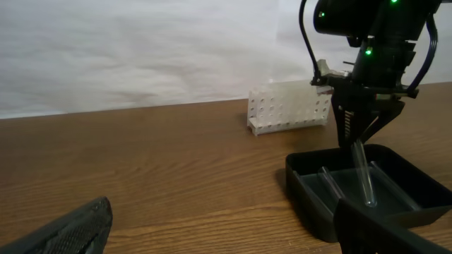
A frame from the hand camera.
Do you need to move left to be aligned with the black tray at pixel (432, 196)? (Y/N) N
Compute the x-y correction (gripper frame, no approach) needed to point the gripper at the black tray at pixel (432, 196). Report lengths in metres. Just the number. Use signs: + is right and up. [0.271, -0.143]
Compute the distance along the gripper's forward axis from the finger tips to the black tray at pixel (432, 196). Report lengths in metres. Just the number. 0.177
